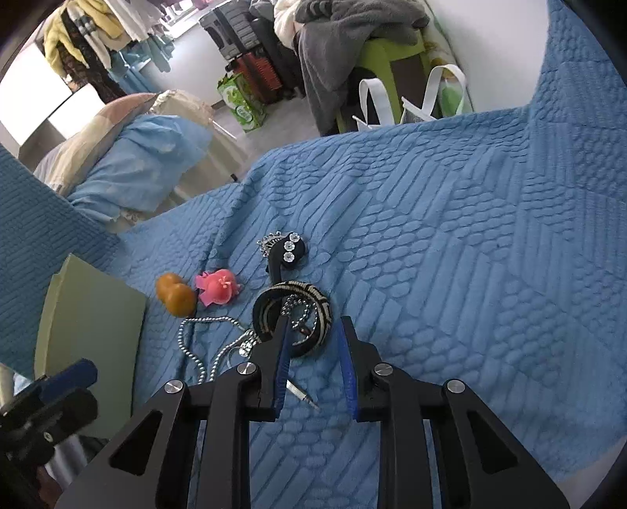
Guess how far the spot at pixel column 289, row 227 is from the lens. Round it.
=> 0.19 m
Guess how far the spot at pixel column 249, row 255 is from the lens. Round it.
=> 0.19 m
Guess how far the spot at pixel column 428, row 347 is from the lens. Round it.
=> 0.12 m
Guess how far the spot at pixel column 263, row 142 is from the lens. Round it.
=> 1.11 m
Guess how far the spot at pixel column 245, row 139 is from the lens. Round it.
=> 1.20 m
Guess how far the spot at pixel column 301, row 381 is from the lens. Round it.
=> 0.13 m
